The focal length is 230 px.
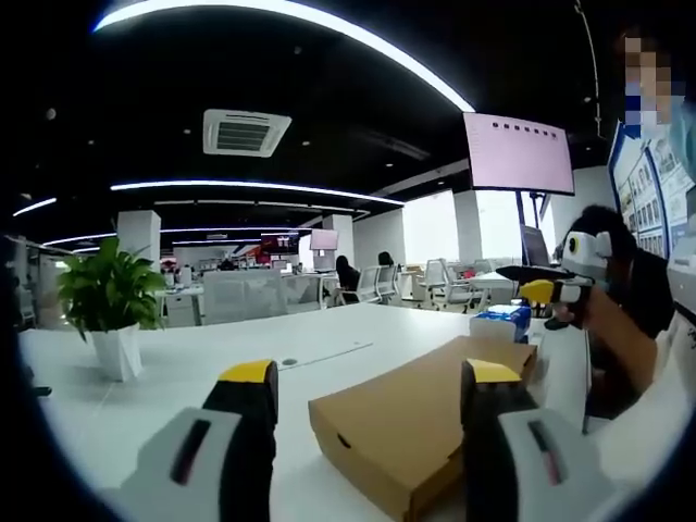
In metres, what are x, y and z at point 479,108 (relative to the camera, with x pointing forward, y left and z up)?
(2.052, -1.387, 1.903)

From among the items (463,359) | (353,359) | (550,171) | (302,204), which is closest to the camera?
(463,359)

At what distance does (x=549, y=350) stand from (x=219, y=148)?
3237mm

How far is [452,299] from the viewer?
281.7 centimetres

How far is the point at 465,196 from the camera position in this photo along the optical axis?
4.663 metres

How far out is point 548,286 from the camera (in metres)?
0.214

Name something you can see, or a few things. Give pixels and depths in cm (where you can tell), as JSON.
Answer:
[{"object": "white table", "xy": [218, 364], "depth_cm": 45.9}, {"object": "person", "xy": [636, 294]}, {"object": "brown cardboard shoe box", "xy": [419, 419], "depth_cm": 17.3}, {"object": "potted plant", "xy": [109, 299]}, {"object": "blue packet", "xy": [502, 314], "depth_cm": 37.5}]

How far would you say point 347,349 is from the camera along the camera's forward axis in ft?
2.004

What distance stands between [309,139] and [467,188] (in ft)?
11.789

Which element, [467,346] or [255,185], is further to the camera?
[255,185]

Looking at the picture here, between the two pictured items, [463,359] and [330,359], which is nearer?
[463,359]

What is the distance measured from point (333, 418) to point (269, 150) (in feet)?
9.952

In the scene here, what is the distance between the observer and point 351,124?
2620 millimetres

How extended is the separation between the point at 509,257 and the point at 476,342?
14.970 ft

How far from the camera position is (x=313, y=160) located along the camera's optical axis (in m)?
3.454

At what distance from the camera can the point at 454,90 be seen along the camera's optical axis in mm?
1637

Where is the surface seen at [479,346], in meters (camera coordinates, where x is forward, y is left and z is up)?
(0.322, -0.185, -0.134)

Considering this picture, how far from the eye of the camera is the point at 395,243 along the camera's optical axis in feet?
19.221
